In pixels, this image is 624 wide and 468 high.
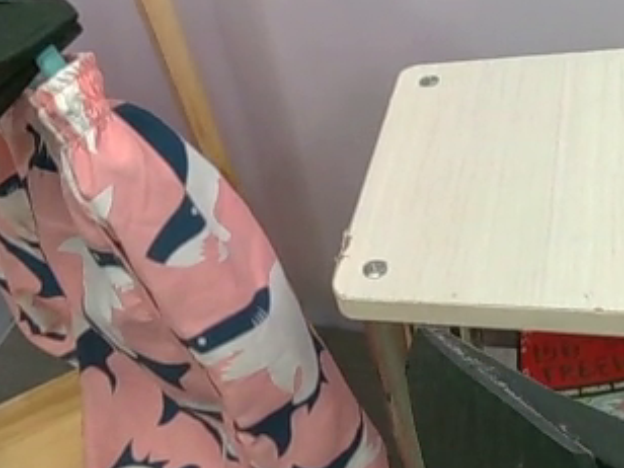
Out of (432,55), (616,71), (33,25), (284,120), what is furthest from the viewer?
(284,120)

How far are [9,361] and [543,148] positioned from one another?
2.340 feet

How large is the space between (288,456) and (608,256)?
20.7cm

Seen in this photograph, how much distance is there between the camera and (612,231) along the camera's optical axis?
1.256 ft

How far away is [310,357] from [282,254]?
0.36 metres

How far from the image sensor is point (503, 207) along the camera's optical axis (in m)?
0.41

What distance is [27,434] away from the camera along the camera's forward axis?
0.80 m

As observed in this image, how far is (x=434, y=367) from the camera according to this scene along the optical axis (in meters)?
0.14

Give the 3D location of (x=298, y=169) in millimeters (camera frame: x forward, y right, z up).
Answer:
(711, -13, 57)

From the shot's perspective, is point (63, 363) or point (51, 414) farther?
point (63, 363)

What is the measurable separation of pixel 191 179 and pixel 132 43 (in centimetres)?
35.5

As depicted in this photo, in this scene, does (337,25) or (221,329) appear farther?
(337,25)

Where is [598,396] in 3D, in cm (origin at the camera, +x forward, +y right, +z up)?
(56.1, 18.9, -10.9)

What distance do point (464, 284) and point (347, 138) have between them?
31.1 cm

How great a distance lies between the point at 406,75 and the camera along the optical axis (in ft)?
1.70

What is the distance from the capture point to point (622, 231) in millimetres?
382

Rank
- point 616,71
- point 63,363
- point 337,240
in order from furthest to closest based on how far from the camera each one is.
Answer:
point 63,363 > point 337,240 > point 616,71

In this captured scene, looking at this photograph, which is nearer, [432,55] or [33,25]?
[33,25]

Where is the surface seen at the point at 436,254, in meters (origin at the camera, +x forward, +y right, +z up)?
(0.396, 0.059, -0.010)

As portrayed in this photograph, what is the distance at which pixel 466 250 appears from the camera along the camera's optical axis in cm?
39.3

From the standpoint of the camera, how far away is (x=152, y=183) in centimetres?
34.9

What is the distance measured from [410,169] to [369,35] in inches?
7.28

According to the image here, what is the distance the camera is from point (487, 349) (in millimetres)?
683
